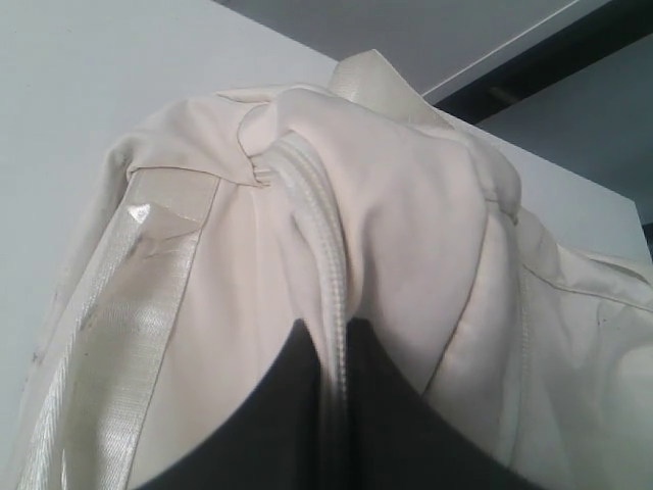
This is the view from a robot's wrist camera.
1. Tell me: the surface at (47, 292) or the surface at (484, 474), which is nearer the camera?
In this photo, of the surface at (47, 292) and the surface at (484, 474), the one closer to the camera is the surface at (484, 474).
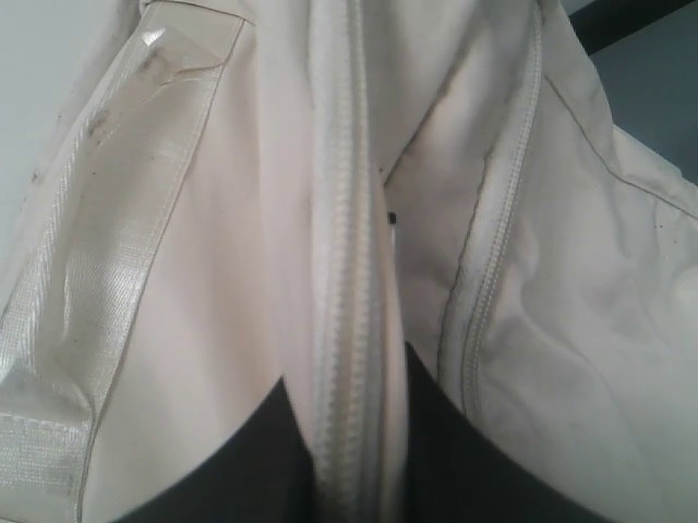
2. Tell me: the surface at (123, 279) or the surface at (675, 95), which is nearer the camera?
In this photo, of the surface at (123, 279) and the surface at (675, 95), the one closer to the camera is the surface at (123, 279).
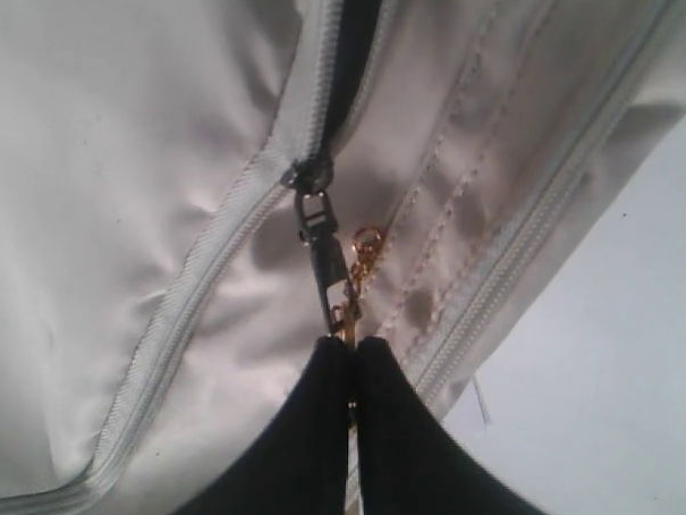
3. Tell me: the surface at (395, 320) or the surface at (366, 411), which is nearer the camera?
In this photo, of the surface at (395, 320) and the surface at (366, 411), the one closer to the camera is the surface at (366, 411).
